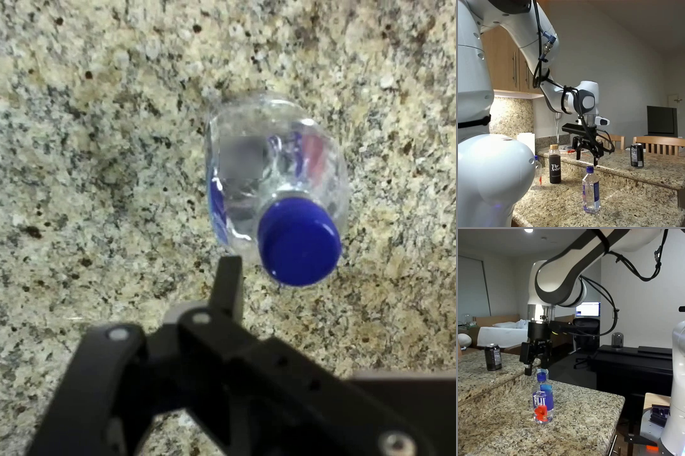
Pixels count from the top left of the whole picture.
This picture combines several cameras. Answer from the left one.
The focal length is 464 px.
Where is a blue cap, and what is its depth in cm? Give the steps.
Location: (300, 242)
Edge pixels: (290, 197), (308, 285)
Size in pixels = sqrt((308 - 290)^2 + (285 - 197)^2) = 90 px
Actual size ≈ 3.4 cm
Depth = focal length * actual size / size in pixels = 464 * 3.4 / 90 = 17.5 cm
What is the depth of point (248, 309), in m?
0.390
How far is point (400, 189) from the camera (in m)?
0.365
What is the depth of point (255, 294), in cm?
38.4
